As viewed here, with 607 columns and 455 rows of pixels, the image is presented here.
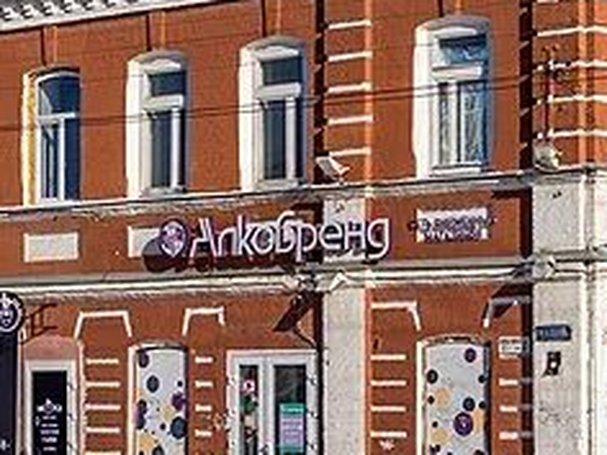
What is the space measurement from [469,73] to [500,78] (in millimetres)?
500

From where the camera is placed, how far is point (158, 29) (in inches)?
1305

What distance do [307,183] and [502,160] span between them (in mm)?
3057

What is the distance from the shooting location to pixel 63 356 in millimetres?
34185

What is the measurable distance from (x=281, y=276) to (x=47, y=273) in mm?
4524

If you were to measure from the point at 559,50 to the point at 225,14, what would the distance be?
555 centimetres

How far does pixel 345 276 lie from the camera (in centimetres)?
3040

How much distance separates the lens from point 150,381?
33165 mm

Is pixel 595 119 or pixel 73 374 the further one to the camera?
pixel 73 374

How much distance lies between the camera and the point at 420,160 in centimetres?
3000

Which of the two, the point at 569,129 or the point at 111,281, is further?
the point at 111,281

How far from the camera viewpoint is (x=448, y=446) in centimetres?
2952

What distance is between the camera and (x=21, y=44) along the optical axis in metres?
34.9

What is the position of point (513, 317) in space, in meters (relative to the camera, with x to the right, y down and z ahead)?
(2.49, 1.07, 28.98)

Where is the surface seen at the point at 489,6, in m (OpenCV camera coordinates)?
(2.25, -2.66, 29.36)

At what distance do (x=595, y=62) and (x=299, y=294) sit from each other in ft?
16.9

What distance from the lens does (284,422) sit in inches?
1236

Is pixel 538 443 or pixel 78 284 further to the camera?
pixel 78 284

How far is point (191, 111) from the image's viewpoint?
107 feet

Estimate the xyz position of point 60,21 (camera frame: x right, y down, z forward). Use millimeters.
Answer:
(-3417, -2894, 34377)

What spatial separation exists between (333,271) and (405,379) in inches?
65.4
